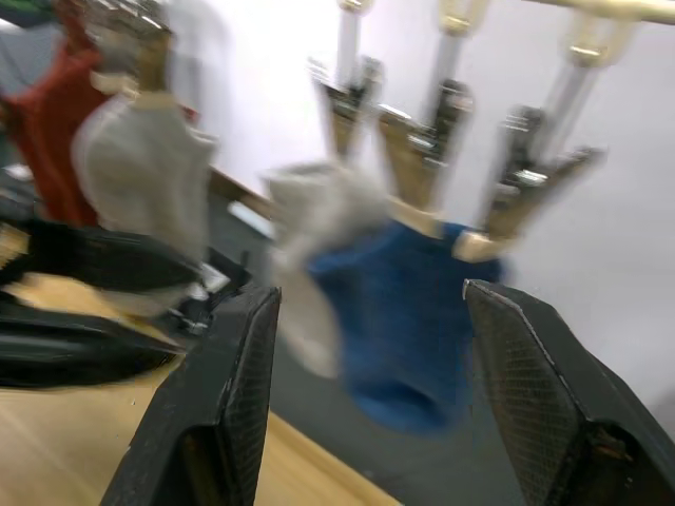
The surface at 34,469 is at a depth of 24.0 cm.
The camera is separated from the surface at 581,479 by 6.0 cm.
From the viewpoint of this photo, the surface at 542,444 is 6.7 cm away.
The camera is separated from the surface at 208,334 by 7.5 cm.
